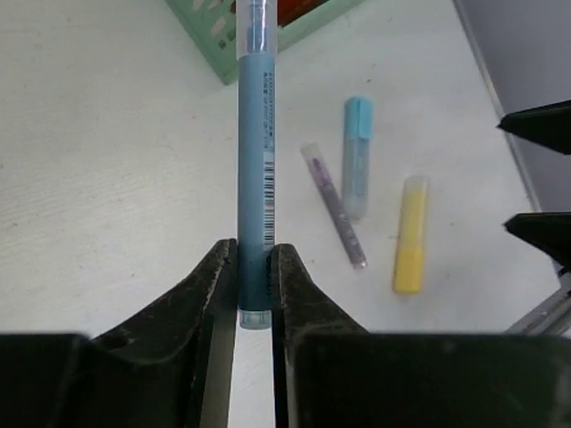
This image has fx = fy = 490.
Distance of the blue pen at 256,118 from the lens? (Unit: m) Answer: 0.15m.
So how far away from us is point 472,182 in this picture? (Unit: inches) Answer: 22in.
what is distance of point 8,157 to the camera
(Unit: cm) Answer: 31cm.
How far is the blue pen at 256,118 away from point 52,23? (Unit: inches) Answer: 11in.
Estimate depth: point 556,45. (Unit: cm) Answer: 60cm.
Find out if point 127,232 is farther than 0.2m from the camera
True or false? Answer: True.
